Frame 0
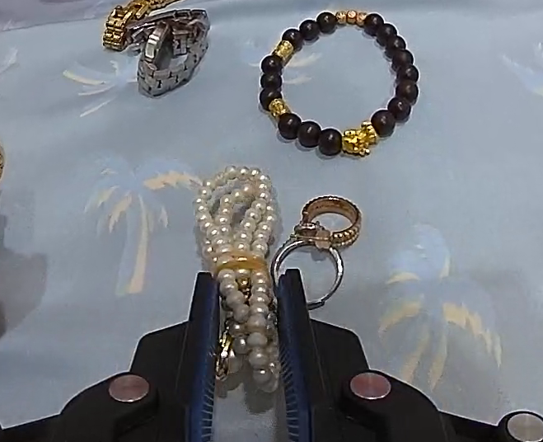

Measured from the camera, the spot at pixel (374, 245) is 14.3 cm away.
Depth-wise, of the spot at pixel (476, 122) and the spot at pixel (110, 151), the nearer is the spot at pixel (476, 122).
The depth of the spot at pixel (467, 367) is 11.9 cm.
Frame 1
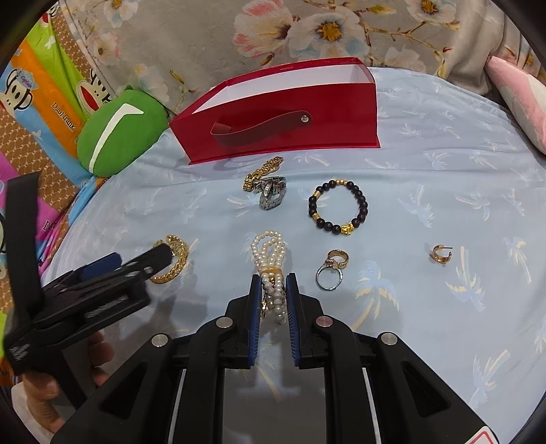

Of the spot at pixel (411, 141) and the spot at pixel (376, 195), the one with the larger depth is the spot at pixel (411, 141).
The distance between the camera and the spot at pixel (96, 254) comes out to 27.5 cm.
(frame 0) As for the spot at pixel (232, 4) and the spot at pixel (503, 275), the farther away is the spot at pixel (232, 4).
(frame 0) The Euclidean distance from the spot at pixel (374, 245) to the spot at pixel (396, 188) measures 2.0 cm.
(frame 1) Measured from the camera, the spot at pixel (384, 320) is 12.1 cm away.
